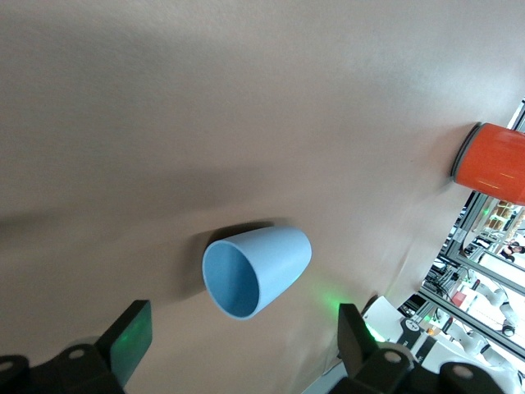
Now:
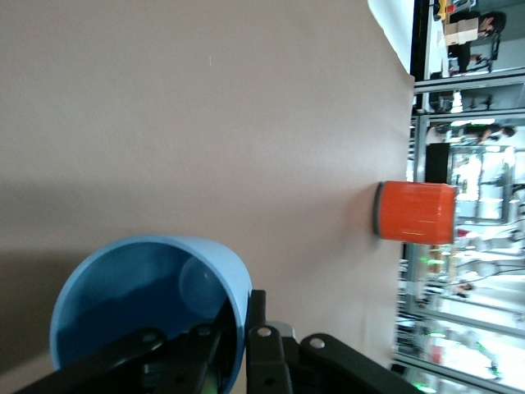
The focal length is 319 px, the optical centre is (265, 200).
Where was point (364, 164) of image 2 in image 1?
[471, 99]
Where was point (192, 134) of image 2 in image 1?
[321, 37]
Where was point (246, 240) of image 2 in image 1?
[335, 154]
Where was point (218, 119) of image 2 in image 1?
[349, 24]
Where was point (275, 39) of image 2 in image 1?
out of view
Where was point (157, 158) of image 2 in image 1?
[285, 58]
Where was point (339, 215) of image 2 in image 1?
[424, 149]
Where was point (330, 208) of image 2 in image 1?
[418, 140]
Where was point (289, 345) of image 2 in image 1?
on the gripper
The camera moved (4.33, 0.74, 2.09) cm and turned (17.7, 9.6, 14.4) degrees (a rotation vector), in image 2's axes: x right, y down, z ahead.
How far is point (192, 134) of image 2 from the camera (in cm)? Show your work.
Match in image 1: (321, 37)
Lens distortion: small
Corrected for the turn = (321, 37) rotated by (-17.7, -9.6, -14.4) degrees = (238, 146)
Disparity in x = 238 − 192 = 46 px
Pixels from centre = 238 − 265 = -27 px
Depth = (focal length × move right − pixels from centre × move ahead) / disparity = (319 × 4.33 − (-27) × 2.09) / 46 = (1381.27 − (-56.43)) / 46 = 1437.7 / 46 = 31.3 cm
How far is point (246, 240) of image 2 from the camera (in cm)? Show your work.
Match in image 1: (335, 154)
Lens distortion: small
Corrected for the turn = (335, 154) rotated by (-17.7, -9.6, -14.4) degrees = (280, 243)
Disparity in x = 280 − 246 = 34 px
Pixels from centre = 280 − 265 = 15 px
Depth = (focal length × move right − pixels from centre × move ahead) / disparity = (319 × 4.33 − 15 × 2.09) / 34 = (1381.27 − 31.35) / 34 = 1349.92 / 34 = 39.7 cm
